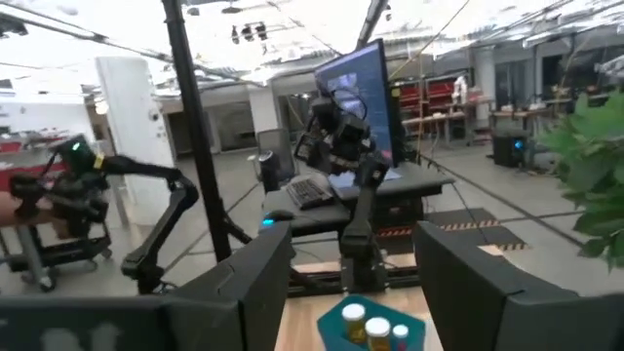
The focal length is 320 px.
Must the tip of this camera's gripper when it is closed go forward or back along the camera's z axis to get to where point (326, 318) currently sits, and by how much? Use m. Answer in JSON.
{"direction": "forward", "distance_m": 0.555}

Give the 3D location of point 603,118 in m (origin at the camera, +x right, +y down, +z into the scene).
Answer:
(0.272, -0.057, 0.296)

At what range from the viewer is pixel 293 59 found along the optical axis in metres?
4.973

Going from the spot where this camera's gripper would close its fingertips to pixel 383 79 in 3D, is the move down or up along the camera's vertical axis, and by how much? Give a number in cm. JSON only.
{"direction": "up", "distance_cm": 35.1}

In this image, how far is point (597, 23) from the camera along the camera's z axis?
4.504m

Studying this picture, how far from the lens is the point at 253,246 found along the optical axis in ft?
0.277

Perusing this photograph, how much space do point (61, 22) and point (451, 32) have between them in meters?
5.178

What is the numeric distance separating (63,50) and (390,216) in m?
4.542

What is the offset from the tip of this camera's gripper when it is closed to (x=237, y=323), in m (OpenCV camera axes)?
(-0.028, 0.013, -0.042)

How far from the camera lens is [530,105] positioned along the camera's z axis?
506.0 centimetres

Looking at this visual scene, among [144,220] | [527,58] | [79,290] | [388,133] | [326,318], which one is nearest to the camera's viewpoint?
[326,318]

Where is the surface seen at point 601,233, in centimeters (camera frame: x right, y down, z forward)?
(27.0, 5.2, 29.5)

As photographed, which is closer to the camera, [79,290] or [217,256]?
[217,256]

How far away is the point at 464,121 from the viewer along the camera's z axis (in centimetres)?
545.3

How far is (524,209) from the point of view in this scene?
11.652 feet

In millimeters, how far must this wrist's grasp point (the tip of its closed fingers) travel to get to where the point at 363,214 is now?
755

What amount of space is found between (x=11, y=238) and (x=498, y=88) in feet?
23.004

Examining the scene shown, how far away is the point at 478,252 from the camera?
0.075 m

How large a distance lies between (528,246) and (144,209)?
4.599m

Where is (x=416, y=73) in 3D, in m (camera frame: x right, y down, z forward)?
(1.666, -1.736, 5.193)

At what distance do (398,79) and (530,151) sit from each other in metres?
2.357

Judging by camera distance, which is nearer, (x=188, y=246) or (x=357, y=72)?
(x=357, y=72)

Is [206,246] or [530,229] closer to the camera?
[530,229]

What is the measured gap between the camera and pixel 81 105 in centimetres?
459.1

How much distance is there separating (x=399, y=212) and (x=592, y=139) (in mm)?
3024

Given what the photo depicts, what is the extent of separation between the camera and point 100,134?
15.144 ft

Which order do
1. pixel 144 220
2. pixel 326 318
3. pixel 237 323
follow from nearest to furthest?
1. pixel 237 323
2. pixel 326 318
3. pixel 144 220
